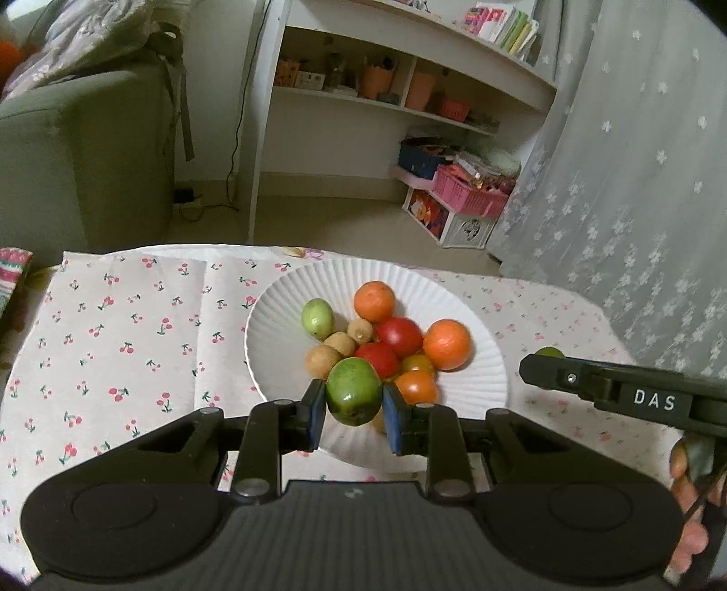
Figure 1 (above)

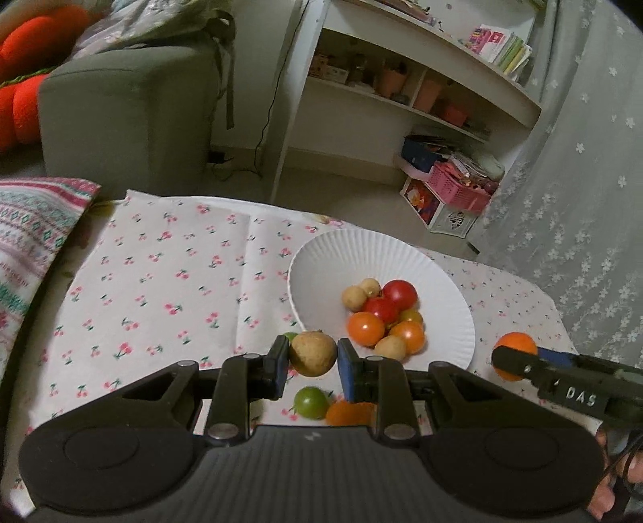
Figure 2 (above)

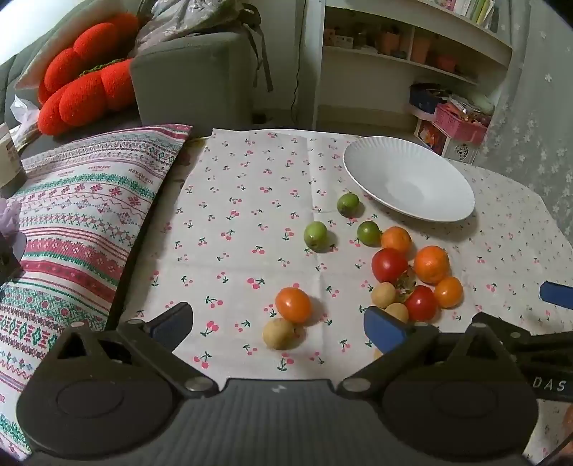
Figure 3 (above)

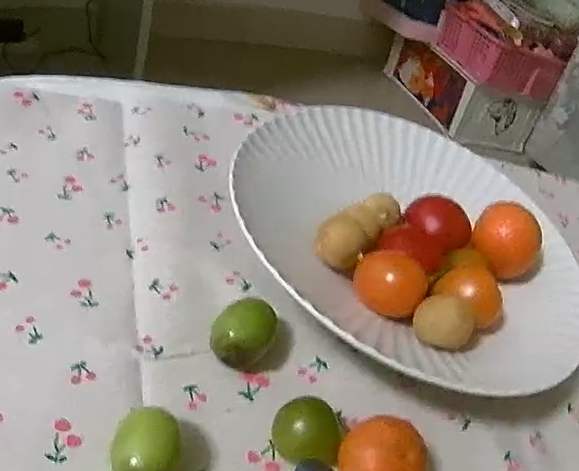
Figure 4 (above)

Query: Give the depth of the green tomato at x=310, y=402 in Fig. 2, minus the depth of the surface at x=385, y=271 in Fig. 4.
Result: -5.9 centimetres
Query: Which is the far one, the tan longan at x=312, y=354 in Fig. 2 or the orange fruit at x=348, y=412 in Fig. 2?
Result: the orange fruit
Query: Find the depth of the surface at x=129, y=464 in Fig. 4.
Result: 19.2 centimetres
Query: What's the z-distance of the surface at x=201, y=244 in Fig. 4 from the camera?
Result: 31.0 centimetres
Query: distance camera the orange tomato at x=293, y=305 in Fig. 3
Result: 22.8 centimetres
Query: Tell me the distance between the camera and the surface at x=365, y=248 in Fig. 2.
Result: 35.8 centimetres
